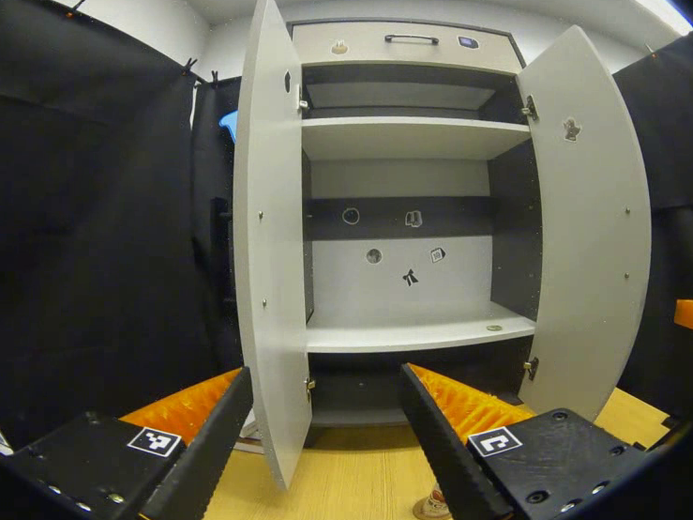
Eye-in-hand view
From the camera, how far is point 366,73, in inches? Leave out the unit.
19.5

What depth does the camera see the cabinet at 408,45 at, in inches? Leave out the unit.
17.2

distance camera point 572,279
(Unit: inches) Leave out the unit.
15.9

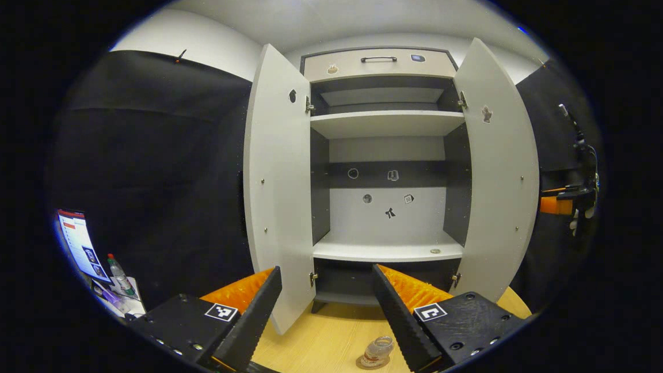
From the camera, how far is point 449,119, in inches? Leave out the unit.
16.7

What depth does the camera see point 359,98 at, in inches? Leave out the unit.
24.5

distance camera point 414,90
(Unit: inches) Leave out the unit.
20.2

